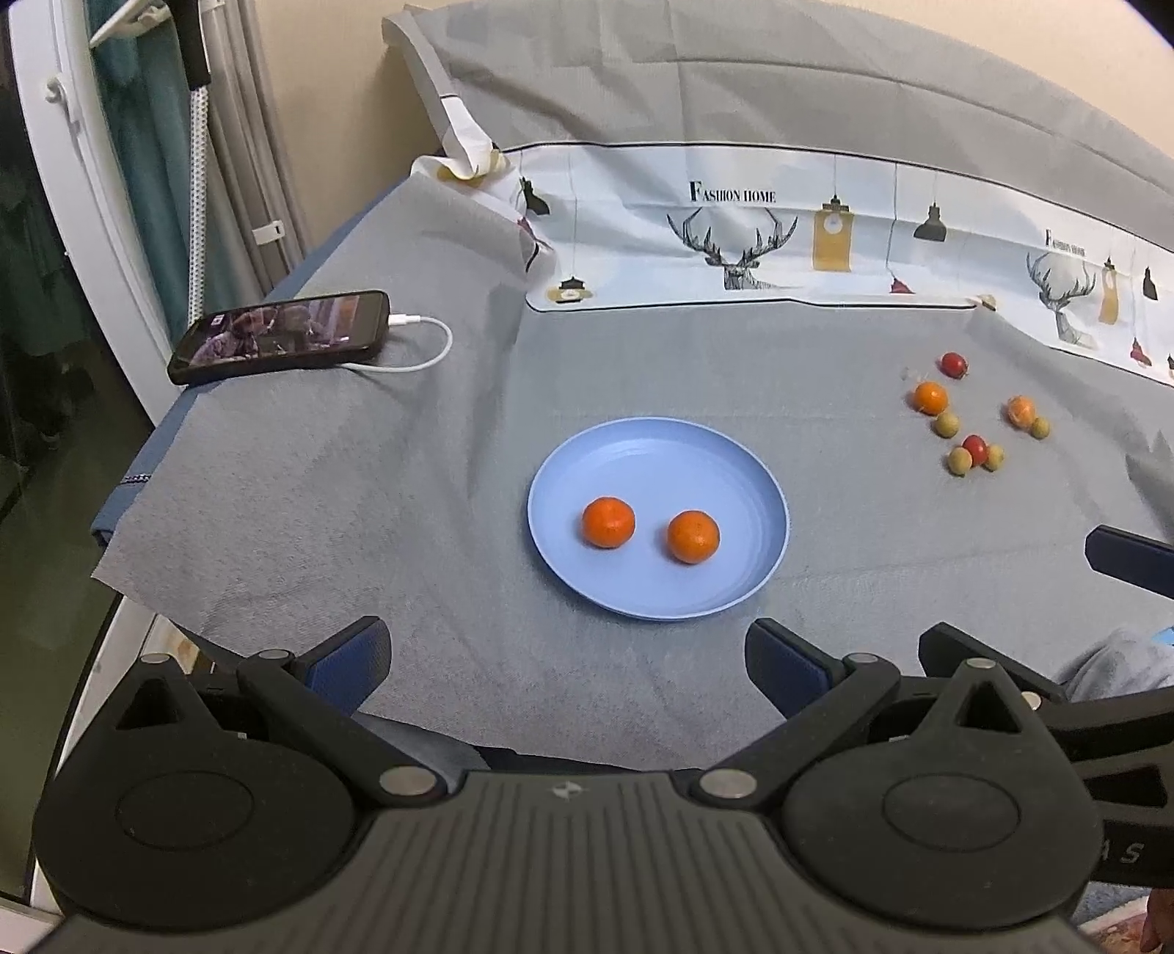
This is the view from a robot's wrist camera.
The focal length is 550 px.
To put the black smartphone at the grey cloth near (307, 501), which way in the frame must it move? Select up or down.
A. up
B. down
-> B. down
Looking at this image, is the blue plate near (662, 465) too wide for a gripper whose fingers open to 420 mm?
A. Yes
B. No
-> B. No
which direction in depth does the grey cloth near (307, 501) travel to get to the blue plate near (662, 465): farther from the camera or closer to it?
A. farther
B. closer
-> A. farther
